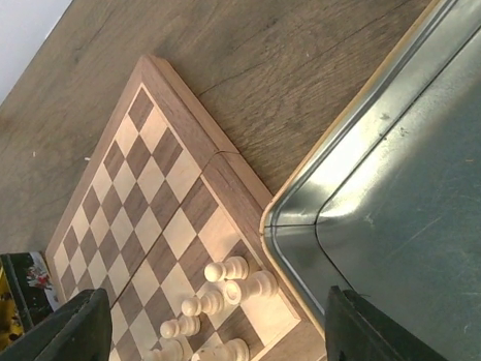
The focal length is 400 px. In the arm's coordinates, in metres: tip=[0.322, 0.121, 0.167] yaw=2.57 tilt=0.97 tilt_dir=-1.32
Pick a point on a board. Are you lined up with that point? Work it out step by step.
Board: pixel (167, 201)
Where the gripper would land if lowered straight down: (443, 272)
Error right in the image ≈ -0.189 m
Error up in the image ≈ 0.044 m
Image right, in the arm's axes = (cos(yaw), sin(yaw)) = (cos(2.57), sin(2.57)) = (-0.841, 0.541)
Image up, in the arm's axes = (-sin(yaw), cos(yaw)) = (-0.541, -0.841)
Move = error right × image right + error up × image up = -0.189 × (-0.841, 0.541) + 0.044 × (-0.541, -0.841) = (0.135, -0.139) m
New position = tip + move = (0.322, 0.121) + (0.135, -0.139) = (0.457, -0.018) m
Length of the move = √(0.135² + (-0.139)²) = 0.194 m
Lined up (within 0.02 m)? 0.194 ≥ 0.02, so no
